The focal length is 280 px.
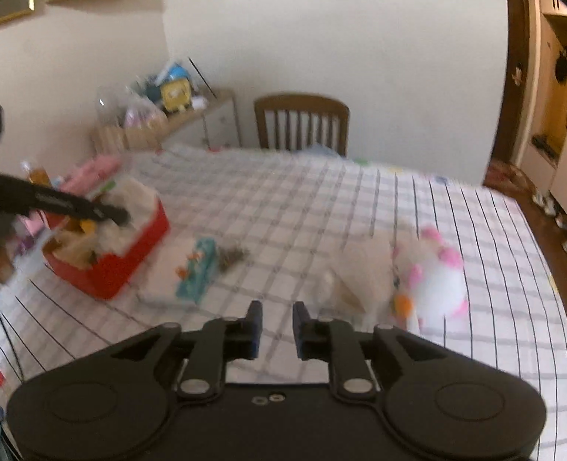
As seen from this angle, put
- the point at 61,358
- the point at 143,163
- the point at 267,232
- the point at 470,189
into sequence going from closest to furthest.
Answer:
the point at 61,358 → the point at 267,232 → the point at 470,189 → the point at 143,163

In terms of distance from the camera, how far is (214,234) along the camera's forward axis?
1.428ft

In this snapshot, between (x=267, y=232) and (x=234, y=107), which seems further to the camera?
(x=234, y=107)

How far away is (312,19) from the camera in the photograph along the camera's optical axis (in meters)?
0.920

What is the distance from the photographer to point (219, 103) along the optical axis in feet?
3.676

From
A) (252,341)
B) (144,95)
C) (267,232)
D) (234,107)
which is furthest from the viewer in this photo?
(234,107)

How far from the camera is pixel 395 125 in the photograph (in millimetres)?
1122

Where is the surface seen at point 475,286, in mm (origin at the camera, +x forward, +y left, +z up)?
(315, -272, -75)

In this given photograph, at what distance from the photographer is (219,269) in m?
0.374

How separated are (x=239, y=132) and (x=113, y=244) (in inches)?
49.60

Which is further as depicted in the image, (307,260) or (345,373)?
(307,260)

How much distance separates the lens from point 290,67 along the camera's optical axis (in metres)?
1.090

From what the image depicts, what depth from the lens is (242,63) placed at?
1.124 m

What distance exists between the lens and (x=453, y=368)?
2.20 inches

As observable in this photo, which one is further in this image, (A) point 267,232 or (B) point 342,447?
(A) point 267,232

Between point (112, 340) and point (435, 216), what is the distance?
21.35 inches

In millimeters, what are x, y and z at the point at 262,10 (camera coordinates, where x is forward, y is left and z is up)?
(934, 86, 981)

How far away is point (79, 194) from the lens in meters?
0.601

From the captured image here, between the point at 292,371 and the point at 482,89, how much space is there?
1321 mm

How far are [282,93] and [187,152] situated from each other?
0.624 meters

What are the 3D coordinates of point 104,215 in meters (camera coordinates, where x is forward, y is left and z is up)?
(0.213, 0.163, 0.015)

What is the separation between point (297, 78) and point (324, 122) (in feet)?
0.808

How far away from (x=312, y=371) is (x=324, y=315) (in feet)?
0.234
